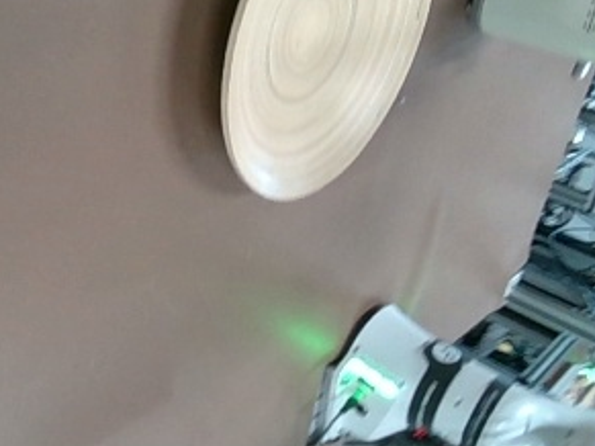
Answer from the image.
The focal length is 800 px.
Question: How far is the spot at pixel 450,352 from where the picture was taken?
Answer: about 112.1 centimeters

Question: Range to the plate seen at 328,25?
Answer: about 73.8 centimeters

Question: How far does the spot at pixel 195,303 lie from the point of view of this shot?
Answer: about 77.0 centimeters

Question: From where the camera stands, is the spot at pixel 195,138 or the spot at pixel 46,80 closer?
Answer: the spot at pixel 46,80

Question: depth of the spot at pixel 19,197
Answer: about 52.5 centimeters

